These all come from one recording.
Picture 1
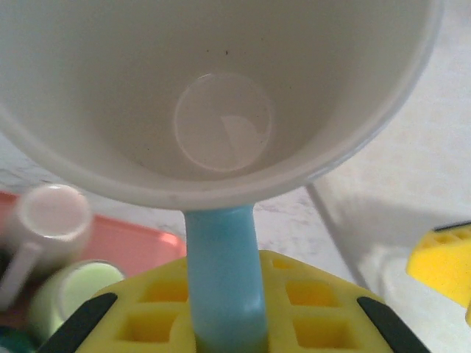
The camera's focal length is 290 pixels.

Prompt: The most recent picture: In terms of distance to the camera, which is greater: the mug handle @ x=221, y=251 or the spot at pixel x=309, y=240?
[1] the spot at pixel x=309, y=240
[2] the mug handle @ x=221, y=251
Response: 1

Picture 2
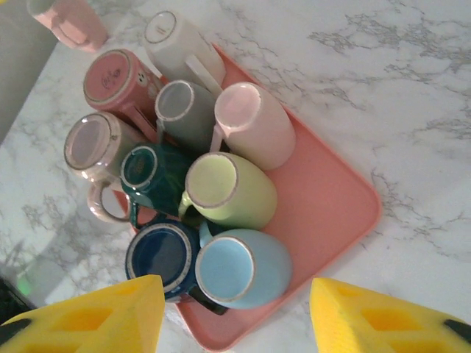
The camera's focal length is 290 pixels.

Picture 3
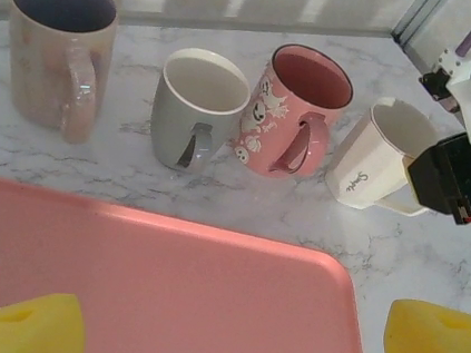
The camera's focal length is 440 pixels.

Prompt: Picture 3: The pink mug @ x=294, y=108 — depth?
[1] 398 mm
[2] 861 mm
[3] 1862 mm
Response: 1

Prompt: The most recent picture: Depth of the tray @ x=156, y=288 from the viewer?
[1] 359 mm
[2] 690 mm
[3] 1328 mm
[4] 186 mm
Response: 1

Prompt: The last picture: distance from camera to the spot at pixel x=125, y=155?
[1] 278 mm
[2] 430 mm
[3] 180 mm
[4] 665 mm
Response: 2

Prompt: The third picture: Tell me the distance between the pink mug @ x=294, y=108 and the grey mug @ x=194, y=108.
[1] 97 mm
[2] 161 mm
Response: 1

